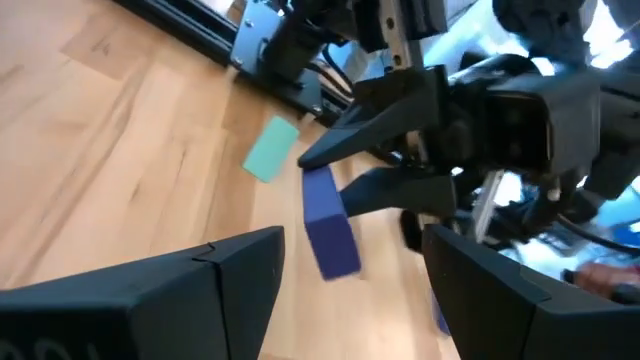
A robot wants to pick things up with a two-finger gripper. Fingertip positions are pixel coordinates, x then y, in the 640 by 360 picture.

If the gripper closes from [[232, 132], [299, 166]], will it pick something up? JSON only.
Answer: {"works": true}

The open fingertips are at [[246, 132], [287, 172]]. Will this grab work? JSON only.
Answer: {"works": true}

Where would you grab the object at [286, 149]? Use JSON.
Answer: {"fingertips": [[243, 140], [289, 167]]}

